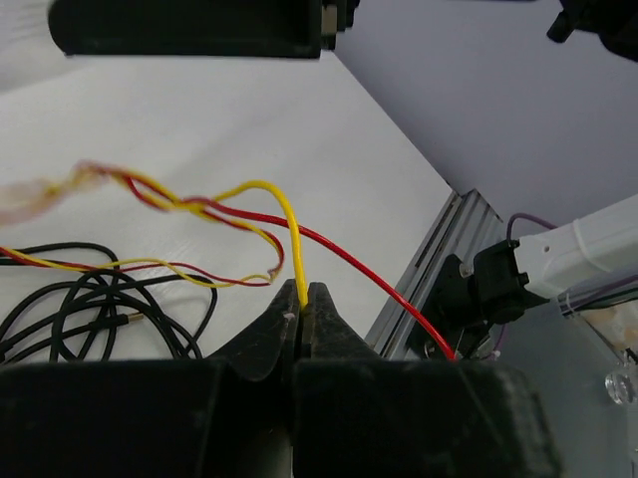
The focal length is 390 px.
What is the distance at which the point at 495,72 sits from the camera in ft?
2.083

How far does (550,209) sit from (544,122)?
166 mm

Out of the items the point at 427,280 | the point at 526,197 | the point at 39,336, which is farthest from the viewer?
the point at 526,197

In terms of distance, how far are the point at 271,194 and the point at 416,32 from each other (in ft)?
1.365

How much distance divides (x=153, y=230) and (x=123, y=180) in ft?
0.190

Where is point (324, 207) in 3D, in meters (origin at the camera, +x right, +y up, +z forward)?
(0.004, 0.049, 0.520)

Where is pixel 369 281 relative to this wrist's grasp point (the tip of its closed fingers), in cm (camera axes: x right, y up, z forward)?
(6.8, -3.2, 36.1)

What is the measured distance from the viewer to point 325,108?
0.614 m

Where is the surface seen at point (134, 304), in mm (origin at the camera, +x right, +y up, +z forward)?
(-157, -50, 324)

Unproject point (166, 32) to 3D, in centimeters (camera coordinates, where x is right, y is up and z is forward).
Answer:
(-4.9, 6.7, 12.1)

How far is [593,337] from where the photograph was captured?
80.4cm

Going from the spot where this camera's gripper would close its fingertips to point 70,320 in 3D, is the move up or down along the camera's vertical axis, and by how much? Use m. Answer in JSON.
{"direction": "down", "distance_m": 0.044}

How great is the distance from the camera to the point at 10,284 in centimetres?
29.5

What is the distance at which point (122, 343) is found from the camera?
32.1cm

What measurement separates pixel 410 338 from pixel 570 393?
380mm

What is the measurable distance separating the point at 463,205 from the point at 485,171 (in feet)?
0.257

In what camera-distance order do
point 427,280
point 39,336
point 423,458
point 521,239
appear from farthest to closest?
point 427,280
point 521,239
point 39,336
point 423,458

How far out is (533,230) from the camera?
2.486 feet

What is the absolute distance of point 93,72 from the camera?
409 millimetres

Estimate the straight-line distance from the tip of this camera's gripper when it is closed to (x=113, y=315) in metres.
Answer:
0.242

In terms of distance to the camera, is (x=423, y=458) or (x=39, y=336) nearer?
(x=423, y=458)

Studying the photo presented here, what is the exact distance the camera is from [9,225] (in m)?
0.310

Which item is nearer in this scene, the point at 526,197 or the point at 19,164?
the point at 19,164

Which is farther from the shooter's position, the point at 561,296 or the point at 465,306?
the point at 561,296

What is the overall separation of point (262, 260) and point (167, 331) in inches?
5.26

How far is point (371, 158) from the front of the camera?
625 mm

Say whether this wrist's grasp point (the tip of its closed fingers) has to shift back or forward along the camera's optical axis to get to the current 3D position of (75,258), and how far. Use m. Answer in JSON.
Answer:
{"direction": "forward", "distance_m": 0.178}
